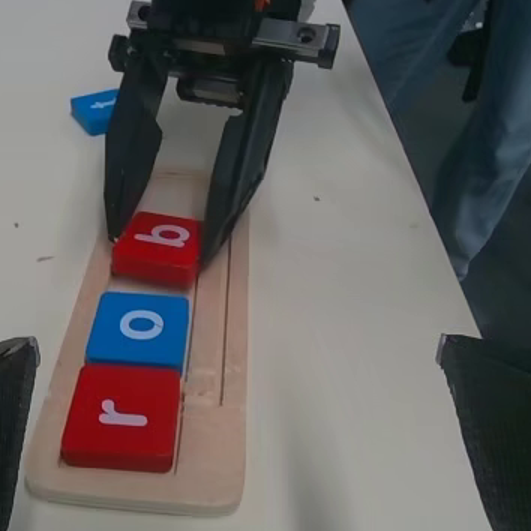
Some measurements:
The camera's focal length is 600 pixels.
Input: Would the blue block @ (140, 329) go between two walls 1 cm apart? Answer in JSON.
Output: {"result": false}
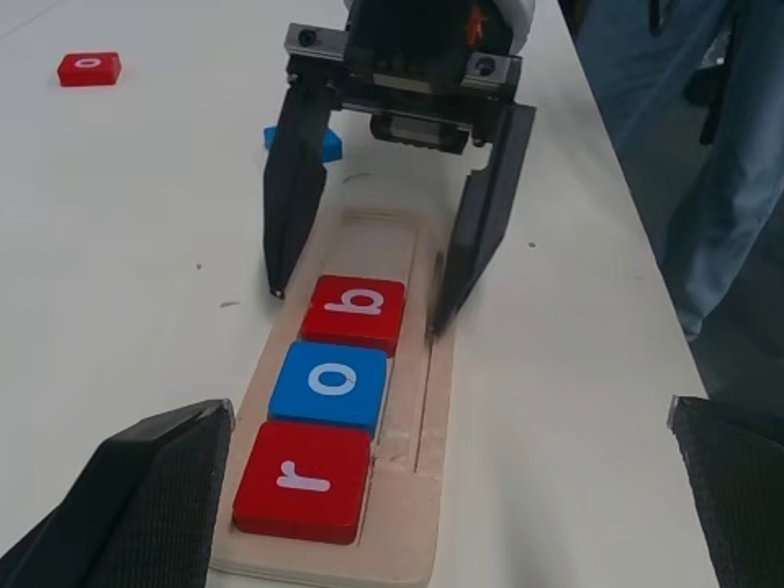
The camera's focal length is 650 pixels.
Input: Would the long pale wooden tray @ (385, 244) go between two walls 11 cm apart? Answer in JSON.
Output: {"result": true}
